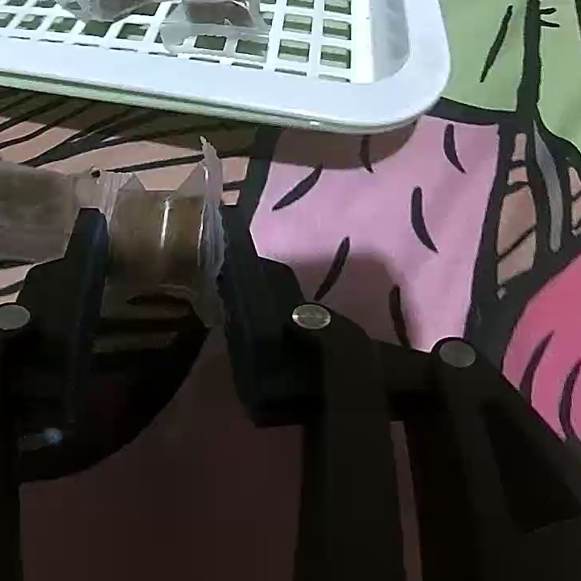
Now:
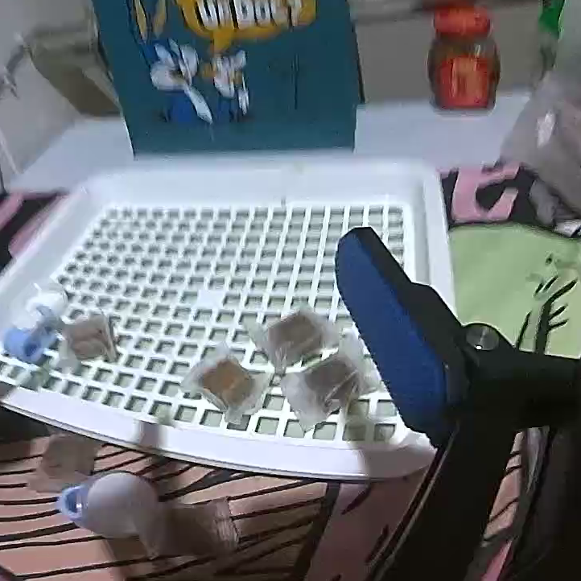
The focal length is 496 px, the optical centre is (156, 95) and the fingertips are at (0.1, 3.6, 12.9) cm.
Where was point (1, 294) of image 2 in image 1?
out of view
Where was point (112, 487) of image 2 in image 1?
out of view
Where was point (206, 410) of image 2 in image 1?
[75, 42]
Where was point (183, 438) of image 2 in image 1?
[35, 55]
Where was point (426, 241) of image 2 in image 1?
out of view
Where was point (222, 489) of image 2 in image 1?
[86, 160]
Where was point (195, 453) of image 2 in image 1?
[46, 72]
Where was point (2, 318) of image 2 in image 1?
out of view
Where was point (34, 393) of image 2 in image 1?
out of view
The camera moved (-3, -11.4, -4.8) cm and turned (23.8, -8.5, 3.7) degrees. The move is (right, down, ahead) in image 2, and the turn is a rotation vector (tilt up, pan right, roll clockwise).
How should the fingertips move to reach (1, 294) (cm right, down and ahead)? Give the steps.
Same point in image 1: out of view, so can't triangulate
Depth by eye ~ 34.1 cm
Right of the camera ~ -11.7 cm
Down from the camera ~ 15.0 cm
From the fingertips = (right, down, depth) - fingertips = (-11.7, 15.0, 34.1) - (0.1, 3.6, 12.9) = (-11.8, 11.4, 21.2) cm
Between the fingers? no
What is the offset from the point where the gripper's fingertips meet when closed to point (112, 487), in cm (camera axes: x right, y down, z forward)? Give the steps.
Same point in image 1: out of view, so can't triangulate
Depth by eye ~ 18.6 cm
Right of the camera ~ -2.2 cm
Down from the camera ~ 19.2 cm
From the fingertips = (right, down, depth) - fingertips = (-2.2, 19.2, 18.6) - (0.1, 3.6, 12.9) = (-2.3, 15.6, 5.7) cm
Between the fingers? no
